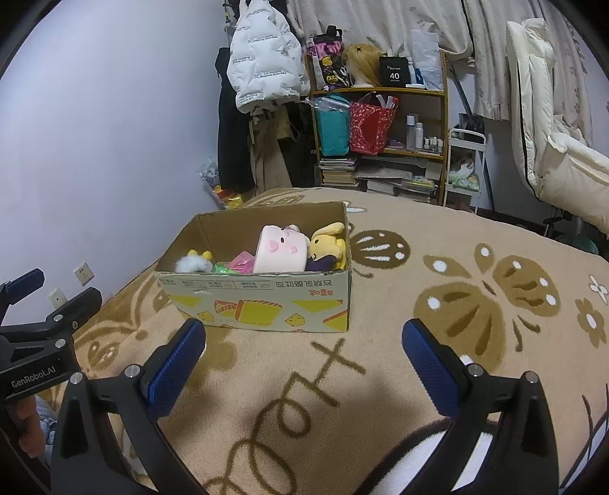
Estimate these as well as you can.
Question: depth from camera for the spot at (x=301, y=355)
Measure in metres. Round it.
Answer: 0.27 metres

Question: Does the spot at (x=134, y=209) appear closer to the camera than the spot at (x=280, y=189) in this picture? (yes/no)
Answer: No

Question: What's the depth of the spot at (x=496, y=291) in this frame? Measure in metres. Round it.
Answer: 0.28 metres

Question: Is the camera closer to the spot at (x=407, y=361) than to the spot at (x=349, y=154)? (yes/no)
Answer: Yes

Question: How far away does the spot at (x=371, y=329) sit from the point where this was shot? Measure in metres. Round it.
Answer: 0.29 metres

